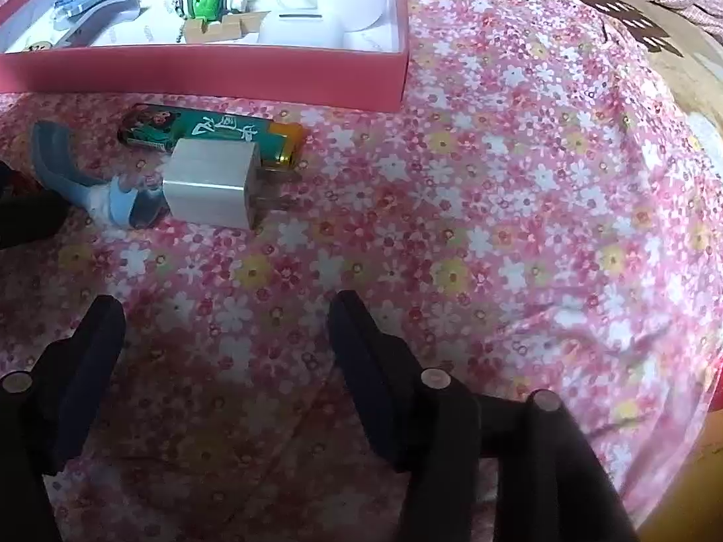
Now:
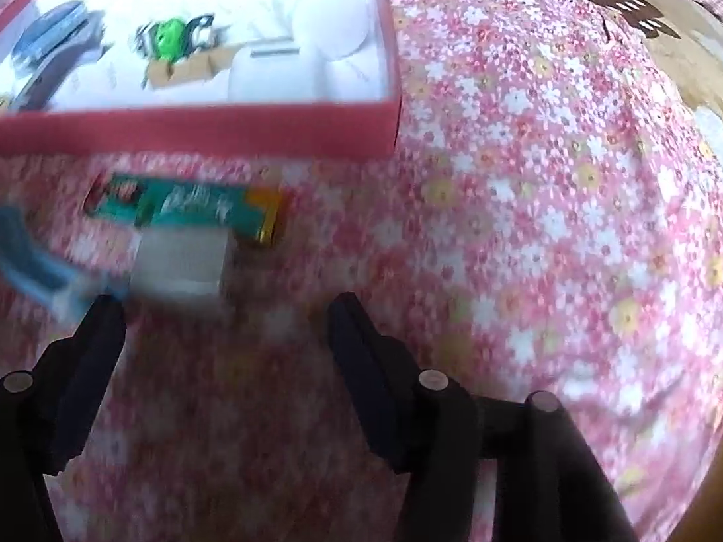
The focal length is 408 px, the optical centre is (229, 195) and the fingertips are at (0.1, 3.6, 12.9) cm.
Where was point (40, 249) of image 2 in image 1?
[74, 163]
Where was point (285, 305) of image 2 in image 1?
[298, 219]
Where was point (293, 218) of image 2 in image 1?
[309, 150]
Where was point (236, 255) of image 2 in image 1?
[258, 172]
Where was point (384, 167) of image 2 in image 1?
[391, 117]
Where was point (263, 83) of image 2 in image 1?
[289, 38]
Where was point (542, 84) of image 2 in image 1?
[537, 64]
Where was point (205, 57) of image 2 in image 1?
[237, 20]
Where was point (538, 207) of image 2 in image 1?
[529, 163]
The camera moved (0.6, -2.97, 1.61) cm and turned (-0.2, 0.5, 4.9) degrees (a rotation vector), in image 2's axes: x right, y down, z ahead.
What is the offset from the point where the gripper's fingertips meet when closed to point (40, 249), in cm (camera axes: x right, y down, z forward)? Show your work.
In image 1: (74, 163)
Lens distortion: noticeable, but triangulation still works here
Without the rotation = (74, 163) rotated by (0.2, -0.5, -4.9) degrees = (68, 175)
Disparity in y = 175 - 249 = -74 px
Pixels from centre = 175 - 195 = -20 px
Depth = (focal length * move down - pixels from centre * move ahead) / disparity = (408 * (-2.97) - (-20) * 1.61) / (-74) = (-1211.76 - (-32.2)) / (-74) = -1179.56 / (-74) = 15.9 cm
Right of the camera: about -8.0 cm
Down from the camera: about 2.3 cm
Offset = (right, down, depth) - fingertips = (-8.0, 2.3, 15.9) - (0.1, 3.6, 12.9) = (-8.1, -1.3, 3.0) cm
Between the fingers? no
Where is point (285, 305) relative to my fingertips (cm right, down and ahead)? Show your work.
In image 1: (298, 219)
Lens distortion: small
Without the rotation = (298, 219) rotated by (0.2, -0.5, -4.9) degrees = (296, 212)
Disparity in y = 212 - 305 = -93 px
Pixels from centre = 212 - 195 = 17 px
Depth = (focal length * move down - pixels from centre * move ahead) / disparity = (408 * (-2.97) - 17 * 1.61) / (-93) = (-1211.76 - 27.37) / (-93) = -1239.13 / (-93) = 13.3 cm
Right of the camera = (x - centre x) * depth / focal length = (285 - 229) * 13.3 / 408 = 1.8 cm
Down from the camera = (y - centre y) * depth / focal length = (305 - 195) * 13.3 / 408 = 3.6 cm
Offset = (right, down, depth) - fingertips = (1.8, 3.6, 13.3) - (0.1, 3.6, 12.9) = (1.7, 0.0, 0.4) cm
Between the fingers? yes
